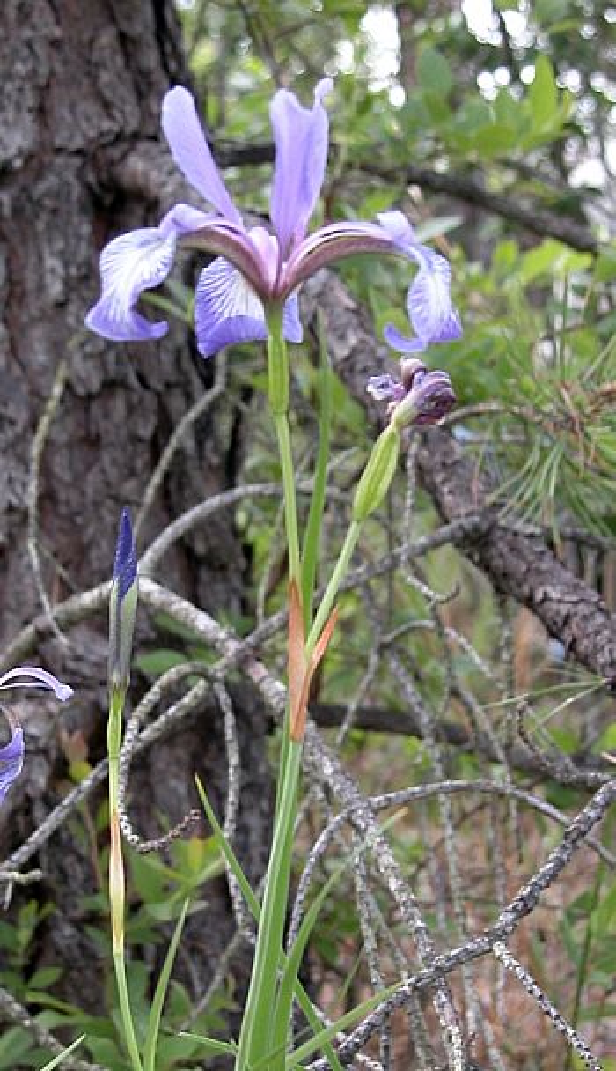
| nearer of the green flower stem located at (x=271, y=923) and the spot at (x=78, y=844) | The green flower stem located at (x=271, y=923) |
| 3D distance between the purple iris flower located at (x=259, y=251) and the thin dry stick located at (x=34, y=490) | 27.1 cm |
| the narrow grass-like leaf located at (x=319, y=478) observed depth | 43.5 cm |
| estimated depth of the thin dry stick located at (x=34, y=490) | 69.8 cm |
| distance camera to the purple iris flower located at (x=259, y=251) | 44.3 cm |
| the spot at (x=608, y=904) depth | 62.0 cm |
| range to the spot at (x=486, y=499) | 63.8 cm |
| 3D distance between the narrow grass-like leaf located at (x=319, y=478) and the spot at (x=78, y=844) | 30.8 cm |
